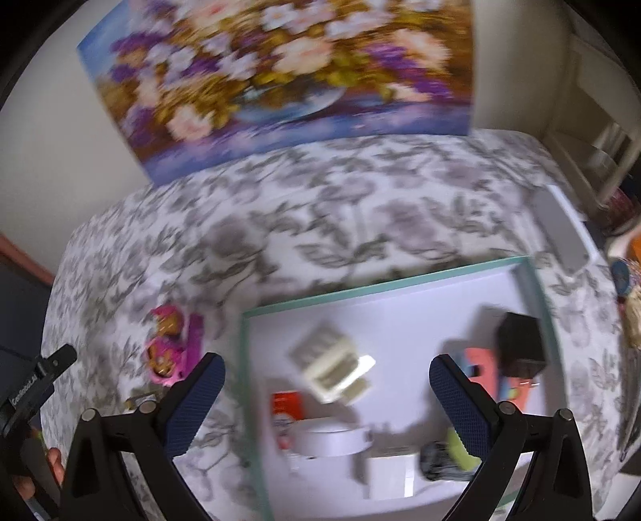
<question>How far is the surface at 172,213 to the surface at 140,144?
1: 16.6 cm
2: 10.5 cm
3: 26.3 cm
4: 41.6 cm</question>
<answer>1</answer>
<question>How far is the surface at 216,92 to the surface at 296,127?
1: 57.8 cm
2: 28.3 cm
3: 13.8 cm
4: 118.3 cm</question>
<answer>3</answer>
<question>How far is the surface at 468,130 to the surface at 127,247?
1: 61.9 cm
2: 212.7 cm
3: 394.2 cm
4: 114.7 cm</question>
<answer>1</answer>
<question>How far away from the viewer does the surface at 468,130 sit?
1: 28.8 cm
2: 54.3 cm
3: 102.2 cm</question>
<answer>1</answer>
